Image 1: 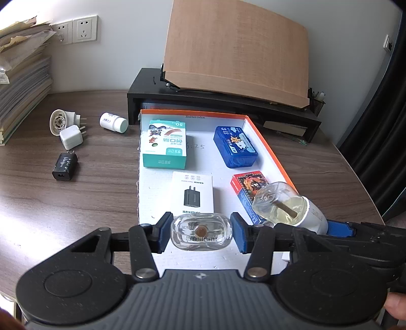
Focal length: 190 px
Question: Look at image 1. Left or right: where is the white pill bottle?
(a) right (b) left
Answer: b

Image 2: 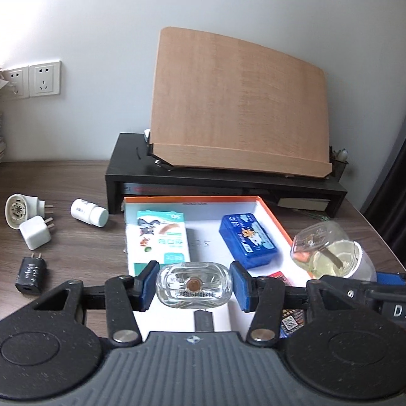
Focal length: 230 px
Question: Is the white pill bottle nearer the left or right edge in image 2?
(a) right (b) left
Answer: b

